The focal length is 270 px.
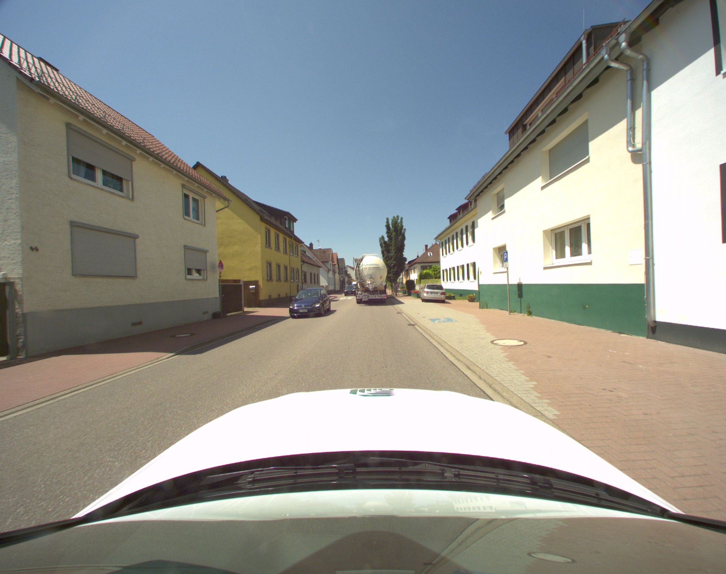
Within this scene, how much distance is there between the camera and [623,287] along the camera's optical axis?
6406 mm

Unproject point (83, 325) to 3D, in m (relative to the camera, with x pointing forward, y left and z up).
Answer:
(7.80, 8.19, -1.13)

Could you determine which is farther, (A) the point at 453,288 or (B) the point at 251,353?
(A) the point at 453,288

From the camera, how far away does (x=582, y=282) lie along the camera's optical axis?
25.4 feet

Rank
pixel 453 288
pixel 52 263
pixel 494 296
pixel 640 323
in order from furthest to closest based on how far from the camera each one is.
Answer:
pixel 453 288 > pixel 494 296 > pixel 52 263 > pixel 640 323

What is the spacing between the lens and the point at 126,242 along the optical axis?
9314 mm

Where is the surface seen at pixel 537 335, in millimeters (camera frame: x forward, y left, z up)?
(6845, -4275, -1257)

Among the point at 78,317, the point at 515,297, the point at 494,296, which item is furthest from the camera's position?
the point at 494,296

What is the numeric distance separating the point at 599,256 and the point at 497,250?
708 cm

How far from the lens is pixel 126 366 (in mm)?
5879

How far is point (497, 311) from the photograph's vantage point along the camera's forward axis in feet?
40.3

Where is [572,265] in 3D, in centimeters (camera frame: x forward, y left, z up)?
(809, -608, 59)

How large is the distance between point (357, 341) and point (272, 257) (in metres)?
17.8

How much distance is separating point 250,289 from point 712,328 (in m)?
21.6

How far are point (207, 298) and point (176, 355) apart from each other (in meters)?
7.72

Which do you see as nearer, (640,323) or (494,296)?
(640,323)

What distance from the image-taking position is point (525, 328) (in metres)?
7.85

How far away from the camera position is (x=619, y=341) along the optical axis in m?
5.68

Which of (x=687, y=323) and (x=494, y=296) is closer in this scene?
(x=687, y=323)

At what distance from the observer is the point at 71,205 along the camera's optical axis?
7.66m

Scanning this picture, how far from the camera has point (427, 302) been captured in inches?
781

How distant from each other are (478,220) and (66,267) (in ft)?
57.1

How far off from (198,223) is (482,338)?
44.3ft
